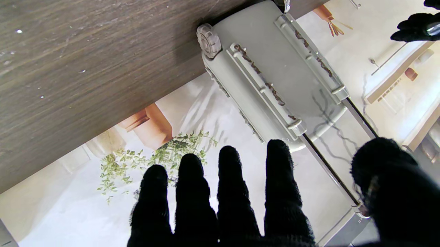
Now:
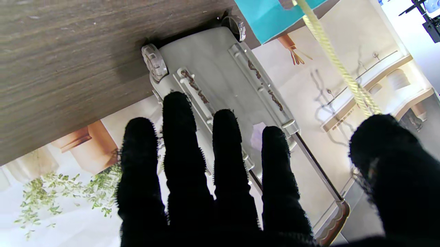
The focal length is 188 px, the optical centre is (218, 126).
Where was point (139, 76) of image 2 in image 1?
[190, 57]
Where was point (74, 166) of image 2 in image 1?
[138, 143]
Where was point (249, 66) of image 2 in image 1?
[296, 36]
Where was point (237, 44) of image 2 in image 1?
[283, 15]
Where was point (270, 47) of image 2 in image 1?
[306, 20]
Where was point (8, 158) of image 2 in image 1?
[86, 138]
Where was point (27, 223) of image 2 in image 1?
[106, 191]
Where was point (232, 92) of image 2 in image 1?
[282, 62]
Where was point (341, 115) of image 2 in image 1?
[387, 85]
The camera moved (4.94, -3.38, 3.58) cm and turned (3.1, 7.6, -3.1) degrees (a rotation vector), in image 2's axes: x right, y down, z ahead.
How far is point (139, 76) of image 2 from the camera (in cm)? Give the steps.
In image 1: (190, 57)
Lens distortion: small
With the camera's turn undone = (190, 57) rotated by (-3.1, -7.6, 3.1) degrees = (168, 65)
Parallax in x = 168 - 139 = 29 px
Pixels from centre = 168 - 218 = -50 px
Depth = (focal length * move right - pixels from centre * move ahead) / parallax = (188 * 4.94 - (-50) * 3.58) / 29 = (928.72 - (-179)) / 29 = 1107.72 / 29 = 38.2 cm
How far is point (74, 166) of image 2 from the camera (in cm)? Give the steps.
In image 1: (138, 143)
Lens distortion: small
With the camera's turn undone = (138, 143) rotated by (-3.1, -7.6, 3.1) degrees = (105, 149)
Parallax in x = 105 - 74 = 31 px
Pixels from centre = 105 - 218 = -113 px
Depth = (focal length * move right - pixels from centre * move ahead) / parallax = (188 * 4.94 - (-113) * 3.58) / 31 = (928.72 - (-404.54)) / 31 = 1333.26 / 31 = 43.0 cm
